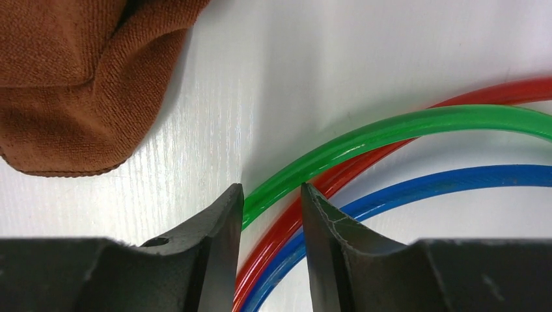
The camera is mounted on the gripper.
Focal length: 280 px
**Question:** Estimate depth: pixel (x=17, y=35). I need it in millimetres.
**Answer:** Close to 111 mm.

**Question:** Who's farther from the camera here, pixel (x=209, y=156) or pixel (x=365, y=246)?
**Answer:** Pixel (x=209, y=156).

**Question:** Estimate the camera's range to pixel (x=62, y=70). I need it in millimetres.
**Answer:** The depth is 120 mm.

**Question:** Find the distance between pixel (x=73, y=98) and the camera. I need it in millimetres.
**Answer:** The camera is 128 mm from pixel (x=73, y=98).

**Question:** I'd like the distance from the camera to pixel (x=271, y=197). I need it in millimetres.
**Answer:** About 153 mm.

